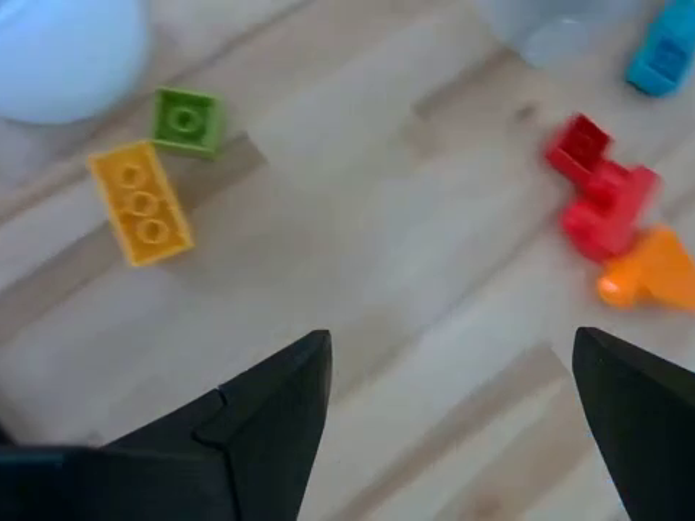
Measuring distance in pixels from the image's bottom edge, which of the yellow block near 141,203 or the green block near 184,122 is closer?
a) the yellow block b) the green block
a)
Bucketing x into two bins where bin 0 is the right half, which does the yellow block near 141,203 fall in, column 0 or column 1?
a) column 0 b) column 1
b)
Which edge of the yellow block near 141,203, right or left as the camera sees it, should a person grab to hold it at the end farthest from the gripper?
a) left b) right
a)
